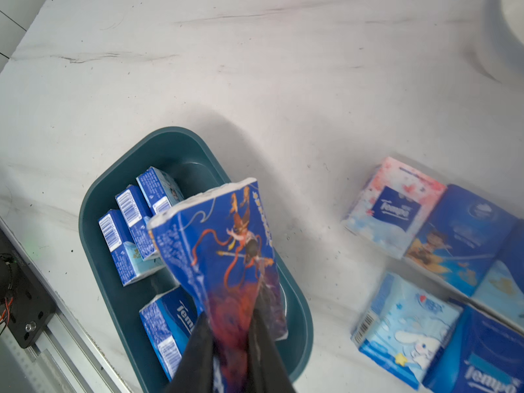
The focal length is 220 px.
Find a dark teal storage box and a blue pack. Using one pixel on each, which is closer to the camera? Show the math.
Dark teal storage box: pixel (172, 149), depth ≈ 25.2 cm
Blue pack: pixel (458, 242), depth ≈ 18.4 cm
Depths: 18.4 < 25.2
Closer to the camera: blue pack
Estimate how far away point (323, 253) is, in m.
0.233
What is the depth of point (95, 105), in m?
0.335
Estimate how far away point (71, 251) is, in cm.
31.3
